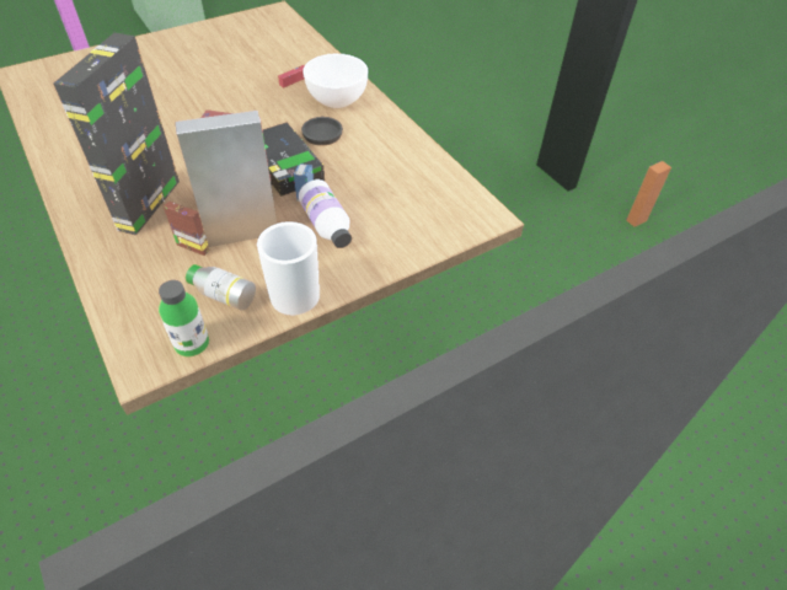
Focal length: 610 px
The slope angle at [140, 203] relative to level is 90 degrees.
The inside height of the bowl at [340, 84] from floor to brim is 0.062 m.
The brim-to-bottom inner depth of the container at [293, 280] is 0.102 m.
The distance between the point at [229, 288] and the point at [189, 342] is 0.095 m.
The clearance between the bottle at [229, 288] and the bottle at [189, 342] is 0.044 m.
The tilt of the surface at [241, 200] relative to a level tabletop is 90 degrees.
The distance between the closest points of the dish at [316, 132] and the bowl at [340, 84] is 0.029 m.
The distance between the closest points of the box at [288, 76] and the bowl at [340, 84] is 0.051 m.
